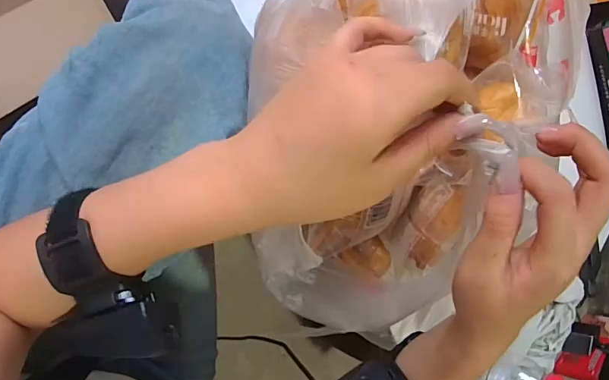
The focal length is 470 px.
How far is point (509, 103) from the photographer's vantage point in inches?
11.74

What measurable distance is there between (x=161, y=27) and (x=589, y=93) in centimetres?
116.4

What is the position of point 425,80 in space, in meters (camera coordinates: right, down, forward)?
(0.051, -0.044, 0.187)

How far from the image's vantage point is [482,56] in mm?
326

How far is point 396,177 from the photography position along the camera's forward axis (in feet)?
0.673

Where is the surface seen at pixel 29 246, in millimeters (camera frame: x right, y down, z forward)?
(-143, 36, 215)

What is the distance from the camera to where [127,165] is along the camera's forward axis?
28.0cm

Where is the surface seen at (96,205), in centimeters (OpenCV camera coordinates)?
(-10.6, 1.1, 22.3)

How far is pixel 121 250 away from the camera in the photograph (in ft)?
0.729

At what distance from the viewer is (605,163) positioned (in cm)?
18.6

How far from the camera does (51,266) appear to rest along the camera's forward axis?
0.216m

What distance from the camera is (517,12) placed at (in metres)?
0.307

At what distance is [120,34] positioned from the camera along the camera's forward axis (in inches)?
10.71
